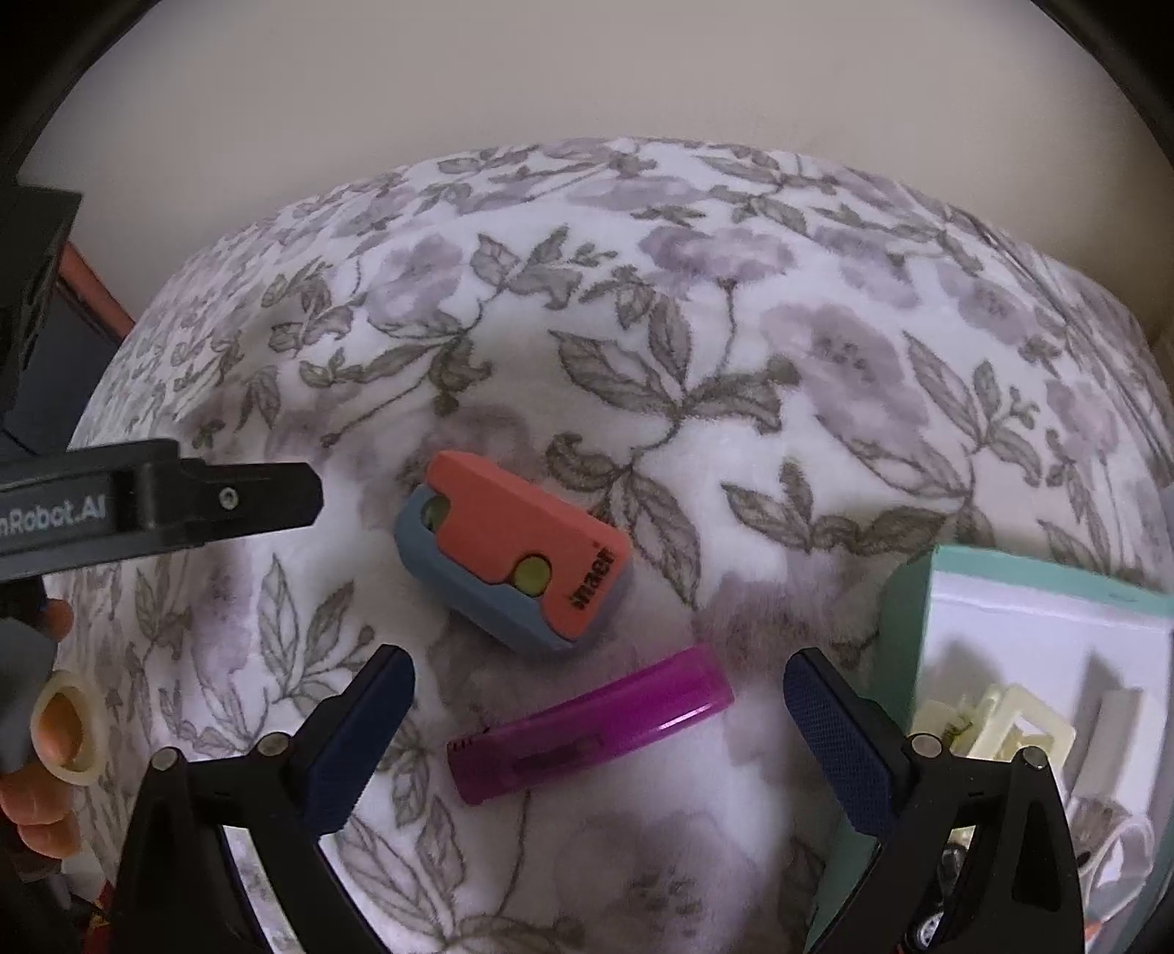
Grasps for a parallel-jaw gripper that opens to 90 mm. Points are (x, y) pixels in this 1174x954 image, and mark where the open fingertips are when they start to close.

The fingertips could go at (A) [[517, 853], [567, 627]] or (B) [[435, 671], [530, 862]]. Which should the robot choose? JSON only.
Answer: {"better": "B", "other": "blocked"}

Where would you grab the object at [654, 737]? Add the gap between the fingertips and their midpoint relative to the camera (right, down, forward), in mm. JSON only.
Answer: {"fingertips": [[450, 775], [741, 679]], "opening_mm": 90, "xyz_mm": [-2, 61, 114]}

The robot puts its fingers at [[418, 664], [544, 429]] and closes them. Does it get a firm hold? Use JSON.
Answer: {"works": true}

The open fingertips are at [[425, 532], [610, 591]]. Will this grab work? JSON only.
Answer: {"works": false, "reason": "too_narrow"}

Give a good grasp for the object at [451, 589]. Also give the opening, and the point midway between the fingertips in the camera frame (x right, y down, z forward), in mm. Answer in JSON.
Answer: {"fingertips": [[453, 649], [566, 473]], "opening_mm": 65, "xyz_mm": [-26, 13, 135]}

